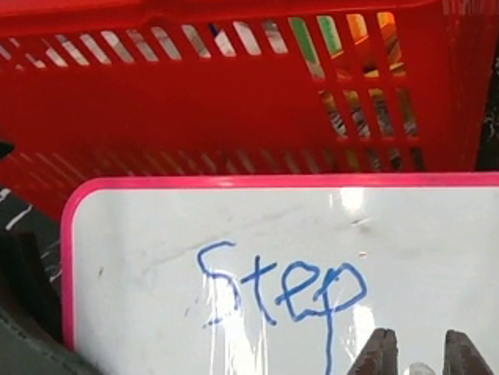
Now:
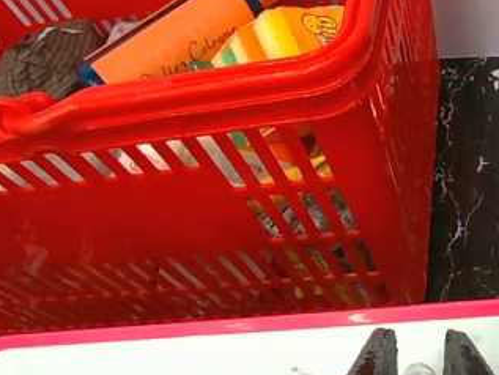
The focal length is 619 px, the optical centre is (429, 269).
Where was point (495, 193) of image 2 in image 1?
out of view
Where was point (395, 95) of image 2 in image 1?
[465, 19]
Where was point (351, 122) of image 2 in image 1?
[431, 20]
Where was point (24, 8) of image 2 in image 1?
out of view
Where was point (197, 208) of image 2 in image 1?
[276, 98]
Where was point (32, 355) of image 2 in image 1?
[128, 195]
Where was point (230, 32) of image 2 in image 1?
out of view
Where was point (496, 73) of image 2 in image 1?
out of view
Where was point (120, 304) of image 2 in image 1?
hidden
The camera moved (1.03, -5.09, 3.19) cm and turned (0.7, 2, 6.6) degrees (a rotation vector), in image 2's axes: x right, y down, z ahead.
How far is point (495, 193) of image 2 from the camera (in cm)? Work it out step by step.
Match in image 1: out of view, so can't triangulate
Estimated depth: about 48.4 cm
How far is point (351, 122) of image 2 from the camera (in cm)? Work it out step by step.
Match in image 1: (431, 20)
Lens distortion: small
Without the rotation = (431, 20) rotated by (-0.7, -2, -6.6) degrees = (381, 31)
Shift in y = 31 - 122 = -91 px
Pixels from centre = 31 - 269 = -238 px
Depth = (focal length * move down - pixels from centre * move ahead) / shift = (619 * (-5.09) - (-238) * 3.19) / (-91) = (-3150.71 - (-759.22)) / (-91) = -2391.49 / (-91) = 26.3 cm
